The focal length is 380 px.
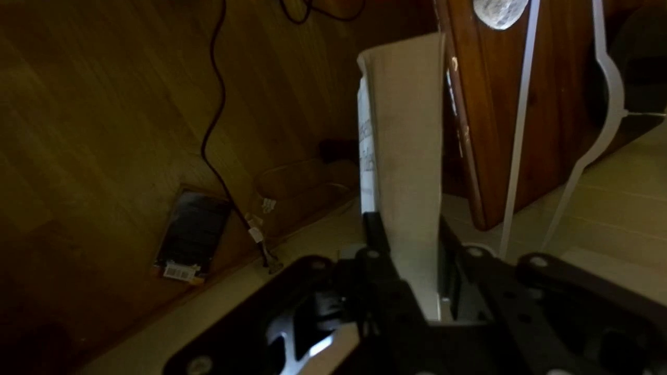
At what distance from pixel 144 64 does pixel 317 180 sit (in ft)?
1.414

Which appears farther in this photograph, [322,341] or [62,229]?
[62,229]

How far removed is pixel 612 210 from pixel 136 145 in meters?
0.812

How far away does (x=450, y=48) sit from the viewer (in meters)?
0.375

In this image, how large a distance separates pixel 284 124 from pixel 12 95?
483mm

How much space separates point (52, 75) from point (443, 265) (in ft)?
2.585

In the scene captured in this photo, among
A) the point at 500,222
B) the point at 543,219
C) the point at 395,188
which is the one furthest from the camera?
the point at 543,219

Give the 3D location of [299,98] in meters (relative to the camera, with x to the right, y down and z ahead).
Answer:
(-0.082, -0.206, 0.858)

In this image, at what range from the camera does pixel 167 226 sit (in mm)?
800

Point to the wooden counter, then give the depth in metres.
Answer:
(493, 103), 0.411 metres

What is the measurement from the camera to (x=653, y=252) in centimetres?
44.6

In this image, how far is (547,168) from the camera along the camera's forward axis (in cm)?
47.2

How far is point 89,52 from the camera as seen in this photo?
68.5cm

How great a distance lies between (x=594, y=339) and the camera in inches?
4.06

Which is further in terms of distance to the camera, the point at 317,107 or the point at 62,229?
the point at 317,107

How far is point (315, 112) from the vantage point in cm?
88.0

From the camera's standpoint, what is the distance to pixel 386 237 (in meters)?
0.150

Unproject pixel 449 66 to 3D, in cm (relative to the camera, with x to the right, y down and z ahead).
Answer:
(11.4, -12.4, 38.3)

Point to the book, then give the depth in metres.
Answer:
(409, 129), 0.137 metres
